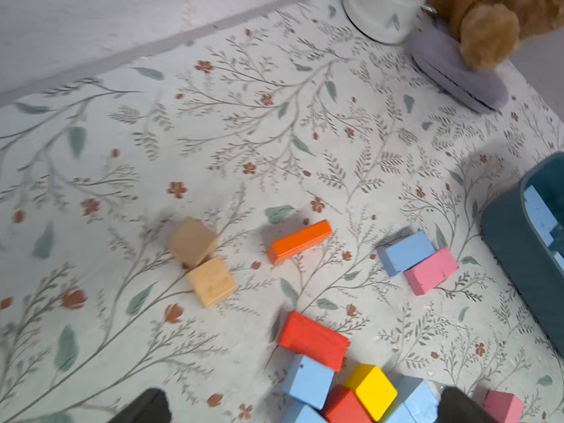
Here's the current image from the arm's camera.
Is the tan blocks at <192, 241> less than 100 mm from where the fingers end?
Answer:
No
